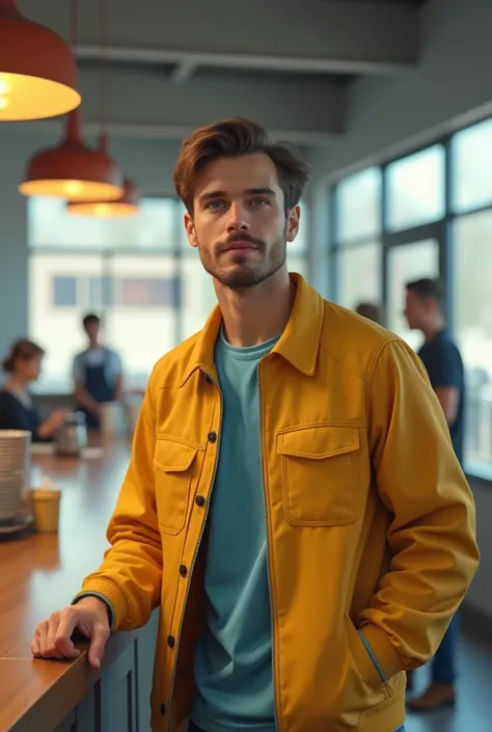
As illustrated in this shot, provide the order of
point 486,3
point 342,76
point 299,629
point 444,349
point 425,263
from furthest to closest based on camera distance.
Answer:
point 342,76 → point 425,263 → point 486,3 → point 444,349 → point 299,629

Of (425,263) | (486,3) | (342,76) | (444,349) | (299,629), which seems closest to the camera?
(299,629)

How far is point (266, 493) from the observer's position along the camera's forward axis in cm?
145

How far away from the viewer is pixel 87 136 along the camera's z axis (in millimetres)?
8586

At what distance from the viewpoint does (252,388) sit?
1.57 m

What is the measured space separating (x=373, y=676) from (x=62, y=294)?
8.23 metres

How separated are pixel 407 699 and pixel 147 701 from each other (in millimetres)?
1746

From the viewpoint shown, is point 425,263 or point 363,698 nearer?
point 363,698

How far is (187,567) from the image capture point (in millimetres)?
1525

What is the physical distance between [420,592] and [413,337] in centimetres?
559

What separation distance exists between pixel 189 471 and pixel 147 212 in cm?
796

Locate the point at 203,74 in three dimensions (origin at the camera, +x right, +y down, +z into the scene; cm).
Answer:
(-33, -230, 726)

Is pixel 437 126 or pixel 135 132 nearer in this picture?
pixel 437 126

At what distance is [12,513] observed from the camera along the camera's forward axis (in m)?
2.62

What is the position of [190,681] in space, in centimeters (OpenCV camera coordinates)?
(-10, 55, 161)

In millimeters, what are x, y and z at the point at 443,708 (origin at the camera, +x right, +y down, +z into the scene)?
(826, 1430, 3838)

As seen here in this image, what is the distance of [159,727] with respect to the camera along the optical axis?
159 cm

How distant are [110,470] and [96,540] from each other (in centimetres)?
161

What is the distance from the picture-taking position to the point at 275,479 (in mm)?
1453

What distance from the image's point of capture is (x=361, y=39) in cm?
575

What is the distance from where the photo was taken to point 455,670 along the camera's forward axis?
4035 mm

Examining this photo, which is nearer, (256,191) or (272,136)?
(256,191)

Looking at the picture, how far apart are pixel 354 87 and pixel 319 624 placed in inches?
259
